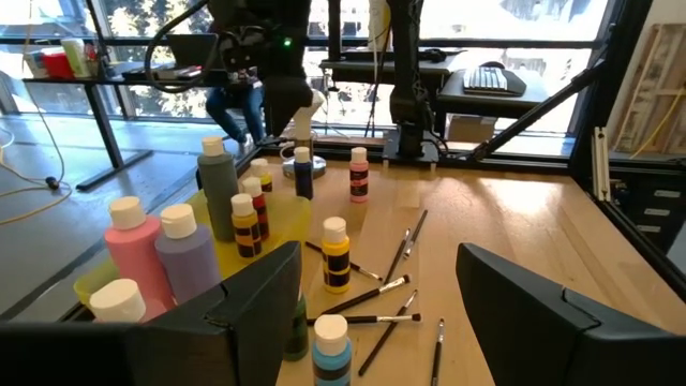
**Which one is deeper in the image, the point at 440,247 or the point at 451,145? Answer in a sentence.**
My answer is the point at 451,145.

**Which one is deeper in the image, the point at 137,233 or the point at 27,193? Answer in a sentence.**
My answer is the point at 27,193.

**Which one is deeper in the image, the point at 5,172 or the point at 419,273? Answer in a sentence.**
My answer is the point at 5,172.

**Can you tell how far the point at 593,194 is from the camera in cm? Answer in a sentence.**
I'd estimate 67.8 cm.

